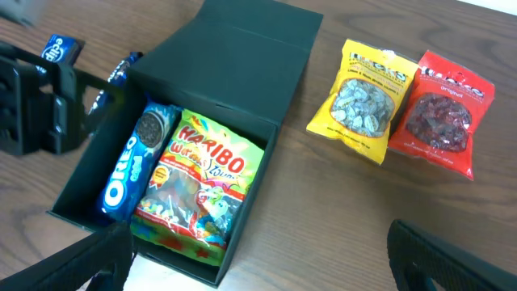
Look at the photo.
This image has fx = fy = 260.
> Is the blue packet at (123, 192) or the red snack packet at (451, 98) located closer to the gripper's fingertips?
The blue packet.
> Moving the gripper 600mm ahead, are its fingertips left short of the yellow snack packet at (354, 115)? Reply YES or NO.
NO.
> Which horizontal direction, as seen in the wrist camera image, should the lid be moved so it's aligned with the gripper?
Right.
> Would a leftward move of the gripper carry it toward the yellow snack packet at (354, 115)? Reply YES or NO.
NO.
